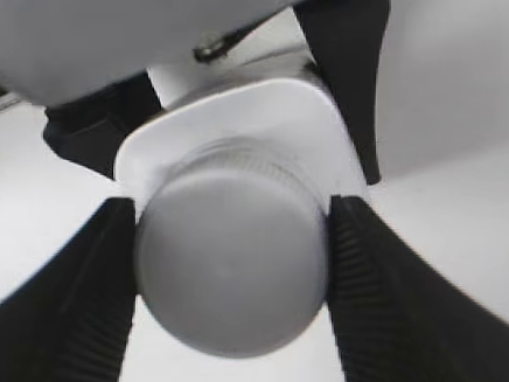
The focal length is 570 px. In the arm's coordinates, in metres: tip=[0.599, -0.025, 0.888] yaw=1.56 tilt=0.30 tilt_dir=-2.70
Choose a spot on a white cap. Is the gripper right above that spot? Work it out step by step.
White cap: pixel (231, 265)
Going straight down, the gripper lands at: (234, 241)
Error right in the image ≈ 0.002 m
Error up in the image ≈ 0.004 m
Image right, in the arm's axes = (cos(yaw), sin(yaw)) = (cos(1.56), sin(1.56)) = (0.011, 1.000)
Image up, in the arm's axes = (-sin(yaw), cos(yaw)) = (-1.000, 0.011)
Move = error right · image right + error up · image up = 0.002 · (0.011, 1.000) + 0.004 · (-1.000, 0.011) = (-0.004, 0.002) m
Goal = tip + move = (0.599, -0.025) + (-0.004, 0.002) = (0.595, -0.023) m
Distance to move = √((-0.004)² + 0.002²) = 0.004 m
Lined up (within 0.02 m)? 0.004 < 0.02, so yes
